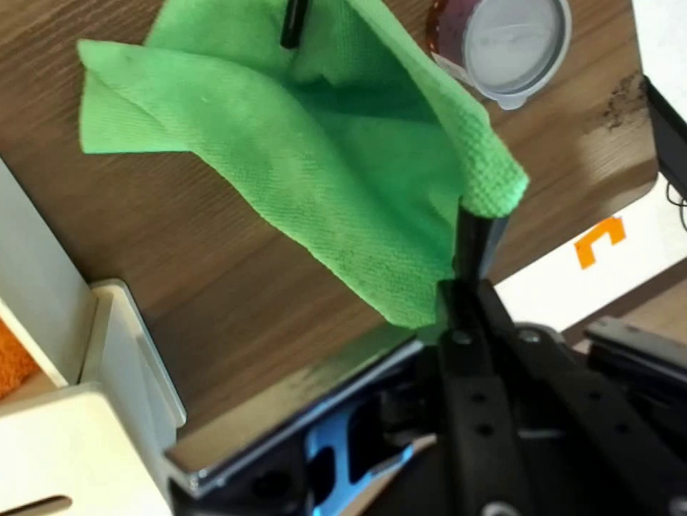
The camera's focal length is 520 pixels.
1. Estimate the distance between the camera and point 494,464.
The camera's distance to point 494,464 comes out to 3.0 inches.
2. Estimate the distance between the camera and point 365,489.
The camera's distance to point 365,489 comes out to 4.5 inches.
3. Estimate the distance between the camera and point 606,257.
The camera's distance to point 606,257 comes out to 57.4 inches.
4. Estimate the distance between the camera and point 658,65.
The camera's distance to point 658,65 comes out to 49.9 inches.
5. Estimate the distance between the camera and point 534,256.
The camera's distance to point 534,256 comes out to 18.2 inches.
